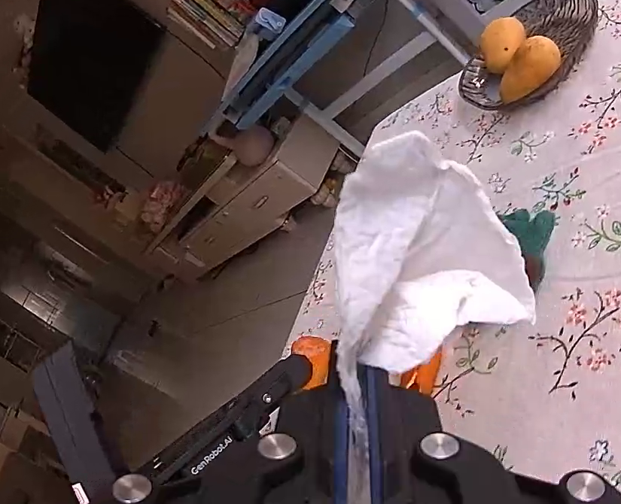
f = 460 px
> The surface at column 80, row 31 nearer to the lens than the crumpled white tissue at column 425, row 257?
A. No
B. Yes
A
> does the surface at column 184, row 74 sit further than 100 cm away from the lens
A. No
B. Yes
B
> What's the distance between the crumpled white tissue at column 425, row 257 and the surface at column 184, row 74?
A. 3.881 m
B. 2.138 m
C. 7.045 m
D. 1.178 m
B
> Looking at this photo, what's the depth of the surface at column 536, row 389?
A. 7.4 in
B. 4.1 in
A
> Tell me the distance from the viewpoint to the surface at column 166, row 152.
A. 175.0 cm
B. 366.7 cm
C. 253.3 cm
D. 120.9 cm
C
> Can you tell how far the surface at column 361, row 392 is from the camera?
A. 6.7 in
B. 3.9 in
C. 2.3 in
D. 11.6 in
B
